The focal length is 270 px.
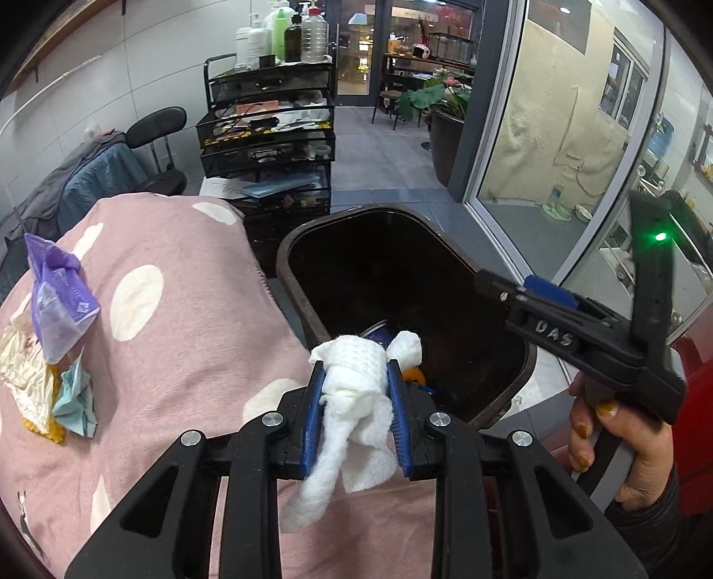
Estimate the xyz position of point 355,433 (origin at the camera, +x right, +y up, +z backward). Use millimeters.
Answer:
(-1, -50, -94)

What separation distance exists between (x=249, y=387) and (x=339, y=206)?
1.437 m

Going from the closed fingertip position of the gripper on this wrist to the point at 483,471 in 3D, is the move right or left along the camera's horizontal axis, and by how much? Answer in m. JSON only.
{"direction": "right", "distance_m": 0.038}

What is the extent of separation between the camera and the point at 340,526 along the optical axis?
4.48 inches

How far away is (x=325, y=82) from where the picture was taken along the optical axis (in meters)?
0.557

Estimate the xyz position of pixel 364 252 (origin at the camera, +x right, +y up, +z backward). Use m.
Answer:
(0.011, 0.071, -0.413)

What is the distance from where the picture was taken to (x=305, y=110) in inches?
21.09

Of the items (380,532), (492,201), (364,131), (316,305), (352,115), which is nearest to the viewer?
(380,532)

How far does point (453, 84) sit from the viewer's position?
1586 mm

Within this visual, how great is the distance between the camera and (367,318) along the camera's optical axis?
1.716 feet

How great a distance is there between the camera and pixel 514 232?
132.6 centimetres

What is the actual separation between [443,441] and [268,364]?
150 millimetres

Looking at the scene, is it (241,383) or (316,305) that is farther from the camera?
(316,305)

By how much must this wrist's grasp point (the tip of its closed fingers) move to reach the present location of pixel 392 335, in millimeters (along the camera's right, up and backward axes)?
(69, -36, -398)

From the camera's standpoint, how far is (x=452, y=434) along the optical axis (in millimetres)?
70

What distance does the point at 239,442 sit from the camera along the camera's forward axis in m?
0.065

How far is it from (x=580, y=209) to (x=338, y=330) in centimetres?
230.1

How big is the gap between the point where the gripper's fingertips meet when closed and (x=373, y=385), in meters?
0.029

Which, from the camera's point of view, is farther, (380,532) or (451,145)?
(451,145)

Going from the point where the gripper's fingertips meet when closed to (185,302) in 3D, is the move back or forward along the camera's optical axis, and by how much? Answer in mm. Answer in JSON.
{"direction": "forward", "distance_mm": 52}

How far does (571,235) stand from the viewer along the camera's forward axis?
4.657 ft

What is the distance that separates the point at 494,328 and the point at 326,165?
0.684 m

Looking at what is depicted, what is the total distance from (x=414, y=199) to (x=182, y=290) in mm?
1606

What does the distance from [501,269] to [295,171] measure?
3.473 ft

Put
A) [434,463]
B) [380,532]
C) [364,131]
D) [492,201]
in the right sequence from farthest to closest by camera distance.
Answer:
[364,131], [492,201], [380,532], [434,463]

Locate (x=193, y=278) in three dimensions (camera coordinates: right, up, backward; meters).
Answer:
(-0.139, 0.018, -0.201)

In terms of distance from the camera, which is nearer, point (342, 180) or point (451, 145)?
point (451, 145)
